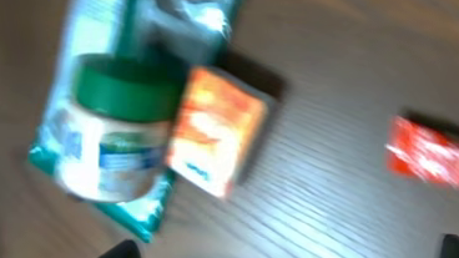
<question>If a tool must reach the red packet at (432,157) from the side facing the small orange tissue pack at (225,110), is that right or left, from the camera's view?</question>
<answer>left</answer>
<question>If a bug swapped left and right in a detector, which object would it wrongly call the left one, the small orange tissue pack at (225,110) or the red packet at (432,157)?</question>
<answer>the red packet</answer>
